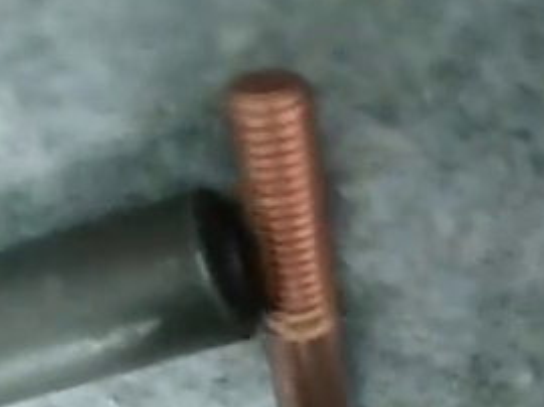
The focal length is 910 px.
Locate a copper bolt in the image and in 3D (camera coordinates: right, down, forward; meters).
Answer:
[289,230], at (0.002, 0.003, 0.103)

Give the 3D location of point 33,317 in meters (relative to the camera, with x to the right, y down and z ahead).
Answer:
(-0.026, 0.013, 0.102)

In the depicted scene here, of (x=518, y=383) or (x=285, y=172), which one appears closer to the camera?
(x=285, y=172)

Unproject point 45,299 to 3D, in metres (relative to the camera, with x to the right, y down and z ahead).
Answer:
(-0.024, 0.010, 0.101)

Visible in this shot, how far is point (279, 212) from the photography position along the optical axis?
10.3 centimetres

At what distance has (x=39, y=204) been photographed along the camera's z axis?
11.4cm

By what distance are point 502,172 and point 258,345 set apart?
0.040 meters

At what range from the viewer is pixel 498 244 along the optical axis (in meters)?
0.112

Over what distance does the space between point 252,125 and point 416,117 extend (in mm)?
19

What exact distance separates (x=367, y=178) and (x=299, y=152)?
0.012 metres

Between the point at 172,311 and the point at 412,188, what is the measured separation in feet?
0.105

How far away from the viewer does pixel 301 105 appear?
9.9 centimetres

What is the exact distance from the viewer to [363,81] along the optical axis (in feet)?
0.337

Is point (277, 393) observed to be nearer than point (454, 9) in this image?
No

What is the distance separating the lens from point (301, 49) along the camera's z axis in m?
0.101

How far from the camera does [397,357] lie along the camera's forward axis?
122 millimetres

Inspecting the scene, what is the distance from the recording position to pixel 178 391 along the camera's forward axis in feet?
0.419
